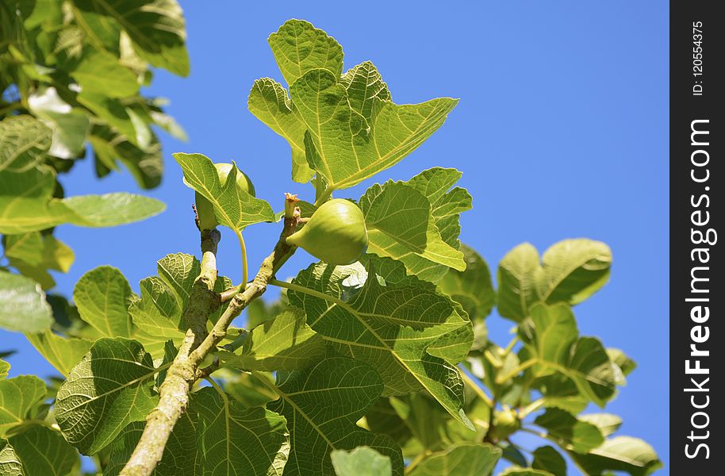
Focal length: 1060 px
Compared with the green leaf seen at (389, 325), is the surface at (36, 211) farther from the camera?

No.

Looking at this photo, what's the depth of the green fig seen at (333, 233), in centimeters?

About 65 cm.

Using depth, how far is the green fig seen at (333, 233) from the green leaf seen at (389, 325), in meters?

About 0.08 m.

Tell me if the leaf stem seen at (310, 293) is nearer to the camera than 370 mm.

No.

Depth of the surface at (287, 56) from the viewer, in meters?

About 0.72 m.

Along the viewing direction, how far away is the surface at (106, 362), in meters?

About 0.68 m.

